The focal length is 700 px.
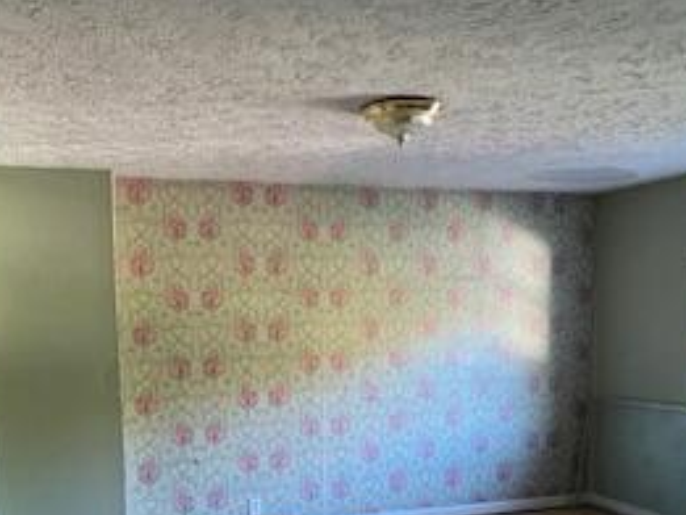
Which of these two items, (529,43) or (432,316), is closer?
(529,43)

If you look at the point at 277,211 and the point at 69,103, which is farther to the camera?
the point at 277,211

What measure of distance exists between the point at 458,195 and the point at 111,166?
235cm

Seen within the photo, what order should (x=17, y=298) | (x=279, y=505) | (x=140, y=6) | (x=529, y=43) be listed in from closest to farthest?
(x=140, y=6)
(x=529, y=43)
(x=17, y=298)
(x=279, y=505)

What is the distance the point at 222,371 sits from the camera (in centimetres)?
418

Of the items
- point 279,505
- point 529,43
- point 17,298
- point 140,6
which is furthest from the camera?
point 279,505

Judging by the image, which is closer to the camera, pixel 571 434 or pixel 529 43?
pixel 529 43

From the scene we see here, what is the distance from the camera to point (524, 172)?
14.4 feet

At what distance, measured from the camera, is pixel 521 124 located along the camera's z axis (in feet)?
10.6

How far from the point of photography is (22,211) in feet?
11.7

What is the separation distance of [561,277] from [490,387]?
37.4 inches

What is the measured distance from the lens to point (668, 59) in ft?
8.23

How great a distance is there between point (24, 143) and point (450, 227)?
2.81m

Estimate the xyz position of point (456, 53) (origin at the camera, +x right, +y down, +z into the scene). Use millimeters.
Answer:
(324, -593, 2324)

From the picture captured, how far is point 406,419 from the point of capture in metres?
4.69

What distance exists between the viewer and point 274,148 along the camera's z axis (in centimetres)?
345

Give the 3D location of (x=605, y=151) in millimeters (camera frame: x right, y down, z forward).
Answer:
(1292, -489, 3855)

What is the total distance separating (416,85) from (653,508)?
3518 mm

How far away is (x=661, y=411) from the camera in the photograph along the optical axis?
184 inches

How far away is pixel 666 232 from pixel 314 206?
7.34ft

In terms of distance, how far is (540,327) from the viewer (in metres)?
5.16

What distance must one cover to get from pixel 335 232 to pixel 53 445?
2.15 m

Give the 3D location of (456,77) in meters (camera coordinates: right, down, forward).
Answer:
(0.36, -0.58, 2.56)
